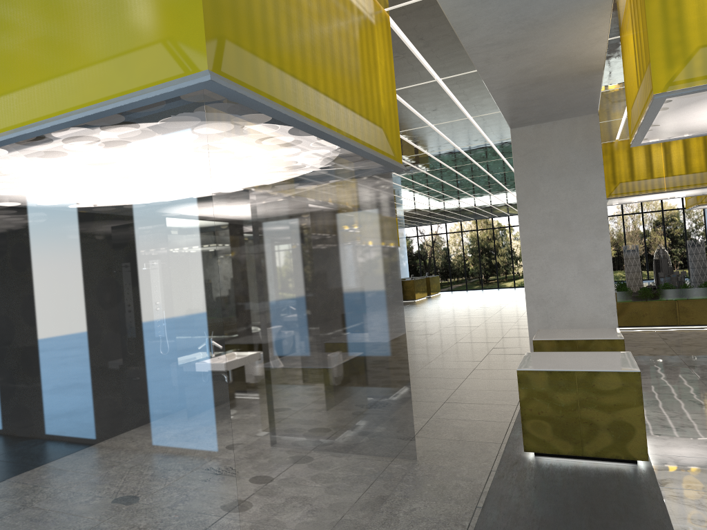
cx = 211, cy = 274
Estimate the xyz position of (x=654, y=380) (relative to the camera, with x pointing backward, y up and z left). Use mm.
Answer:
(-11293, -2044, -8499)

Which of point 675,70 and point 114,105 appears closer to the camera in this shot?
point 114,105

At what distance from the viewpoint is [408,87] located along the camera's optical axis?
11.0 metres

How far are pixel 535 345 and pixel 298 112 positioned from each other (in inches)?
292

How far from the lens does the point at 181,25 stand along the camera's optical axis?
12.7 ft

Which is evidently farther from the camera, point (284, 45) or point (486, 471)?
point (486, 471)

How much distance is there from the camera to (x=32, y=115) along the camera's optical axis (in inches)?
182

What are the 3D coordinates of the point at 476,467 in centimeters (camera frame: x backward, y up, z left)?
(-736, -242, -331)

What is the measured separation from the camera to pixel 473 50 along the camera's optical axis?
7.81 meters

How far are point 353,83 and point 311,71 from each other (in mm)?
1209

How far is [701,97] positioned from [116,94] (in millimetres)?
6443

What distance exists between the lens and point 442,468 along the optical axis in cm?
742

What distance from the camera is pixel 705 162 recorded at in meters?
17.2

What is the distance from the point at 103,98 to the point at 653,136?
8372 mm

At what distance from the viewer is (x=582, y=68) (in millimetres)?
8987

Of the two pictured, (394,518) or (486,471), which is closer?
(394,518)

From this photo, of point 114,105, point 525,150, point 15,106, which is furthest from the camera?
point 525,150

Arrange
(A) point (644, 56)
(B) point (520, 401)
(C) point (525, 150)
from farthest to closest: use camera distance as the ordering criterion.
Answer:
(C) point (525, 150) → (B) point (520, 401) → (A) point (644, 56)

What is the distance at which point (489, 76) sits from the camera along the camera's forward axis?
355 inches

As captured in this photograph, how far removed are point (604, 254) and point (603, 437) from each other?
6.43m

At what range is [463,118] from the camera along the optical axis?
13.8 m

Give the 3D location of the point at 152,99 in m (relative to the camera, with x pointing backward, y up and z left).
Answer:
(-4.00, 1.19, 0.39)

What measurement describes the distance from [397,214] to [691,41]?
33426 mm
